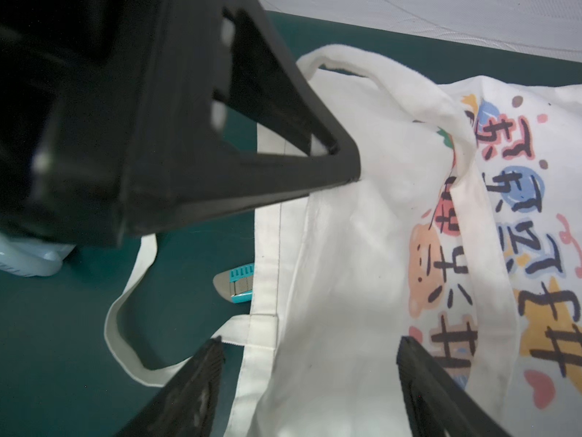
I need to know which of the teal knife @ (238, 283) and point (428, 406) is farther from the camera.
teal knife @ (238, 283)

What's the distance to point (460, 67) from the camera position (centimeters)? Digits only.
34.4

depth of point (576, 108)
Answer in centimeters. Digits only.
24.9

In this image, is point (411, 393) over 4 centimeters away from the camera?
Yep.

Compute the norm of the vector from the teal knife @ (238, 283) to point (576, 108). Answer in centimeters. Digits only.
40.4

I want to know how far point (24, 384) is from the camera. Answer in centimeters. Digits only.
27.3

